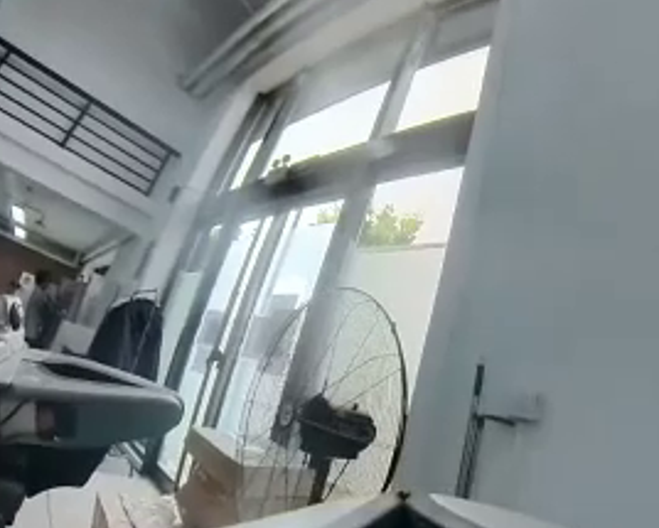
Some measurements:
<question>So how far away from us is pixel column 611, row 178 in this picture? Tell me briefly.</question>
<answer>Roughly 0.966m.</answer>
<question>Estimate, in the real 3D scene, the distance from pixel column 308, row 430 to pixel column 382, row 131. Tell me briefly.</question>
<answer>2.178m or so.</answer>
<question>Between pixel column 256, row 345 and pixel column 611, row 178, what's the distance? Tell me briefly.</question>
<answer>Around 2.284m.</answer>
